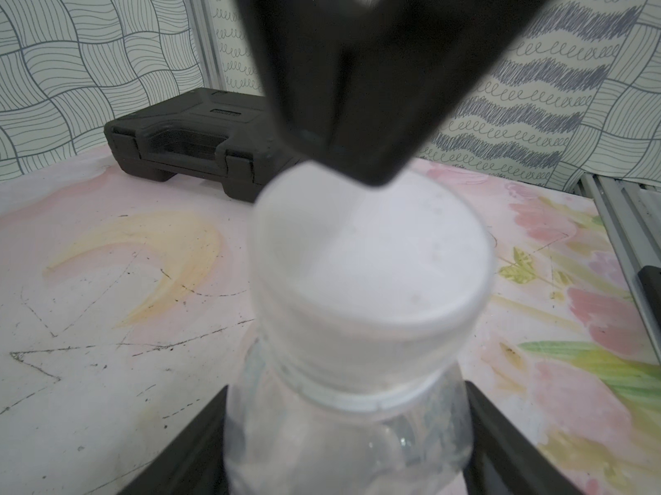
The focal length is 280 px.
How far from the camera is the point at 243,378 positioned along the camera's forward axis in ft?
0.271

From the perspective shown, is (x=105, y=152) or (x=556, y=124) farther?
(x=105, y=152)

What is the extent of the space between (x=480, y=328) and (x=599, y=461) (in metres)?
0.095

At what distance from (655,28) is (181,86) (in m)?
0.750

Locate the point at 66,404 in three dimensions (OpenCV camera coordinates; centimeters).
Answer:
(-16.8, 9.4, 19.1)

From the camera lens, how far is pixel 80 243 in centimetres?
29.9

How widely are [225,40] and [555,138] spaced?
63.9 cm

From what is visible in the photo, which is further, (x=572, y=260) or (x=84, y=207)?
(x=84, y=207)

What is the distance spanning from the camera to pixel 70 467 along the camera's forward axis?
167mm

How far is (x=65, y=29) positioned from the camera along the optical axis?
16.12 inches

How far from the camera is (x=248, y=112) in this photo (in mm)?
388

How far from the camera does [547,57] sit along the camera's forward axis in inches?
14.13

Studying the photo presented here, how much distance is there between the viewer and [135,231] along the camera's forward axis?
312 mm

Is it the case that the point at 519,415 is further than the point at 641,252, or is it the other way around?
the point at 641,252

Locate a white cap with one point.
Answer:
(372,265)

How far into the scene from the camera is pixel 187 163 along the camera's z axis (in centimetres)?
34.0

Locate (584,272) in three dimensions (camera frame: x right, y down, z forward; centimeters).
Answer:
(26.0, 2.3, 26.8)

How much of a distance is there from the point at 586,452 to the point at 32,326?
39.9cm
